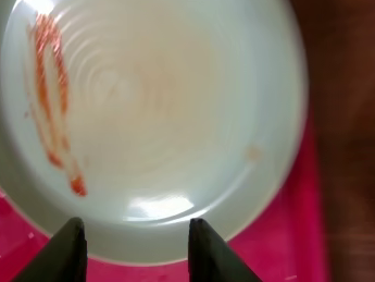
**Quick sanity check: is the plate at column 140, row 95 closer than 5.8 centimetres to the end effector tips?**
No

